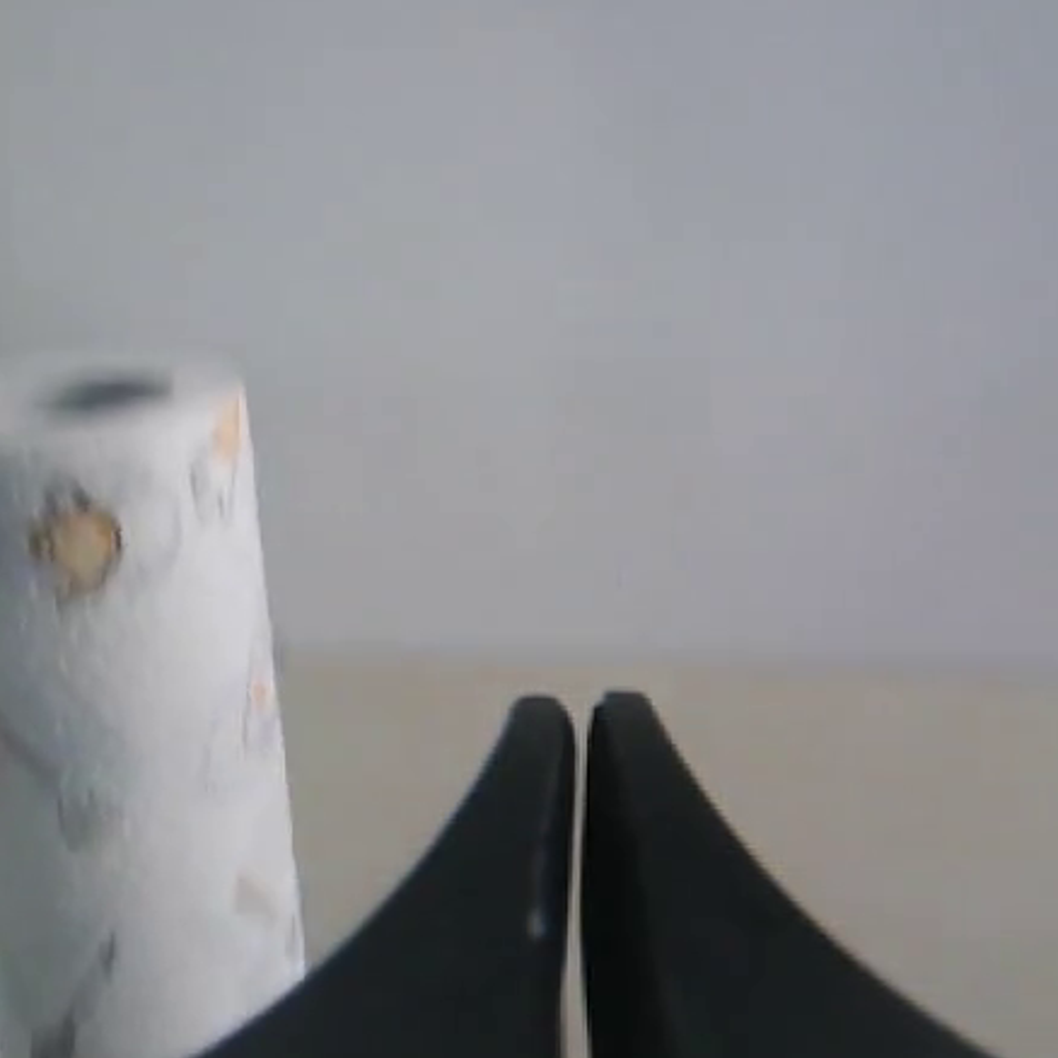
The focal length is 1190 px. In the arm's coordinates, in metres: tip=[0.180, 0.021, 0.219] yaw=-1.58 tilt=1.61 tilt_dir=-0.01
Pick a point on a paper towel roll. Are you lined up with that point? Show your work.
Paper towel roll: at (71, 493)
Spot straight below the gripper: below the image
Gap right in the image ~ -0.111 m
Gap up in the image ~ 0.142 m
Image right, in the arm's axes = (cos(yaw), sin(yaw)) = (cos(-1.58), sin(-1.58)) = (-0.009, -1.000)
Image up, in the arm's axes = (-sin(yaw), cos(yaw)) = (1.000, -0.009)
Move = gap right * image right + gap up * image up = -0.111 * (-0.009, -1.000) + 0.142 * (1.000, -0.009) = (0.143, 0.110) m
Target = tip + move = (0.180, 0.021) + (0.143, 0.110) = (0.323, 0.131) m
Length of the move = sqrt(0.143**2 + 0.110**2) = 0.180 m
Lined up (within 0.02 m)? 0.180 >= 0.02, so no
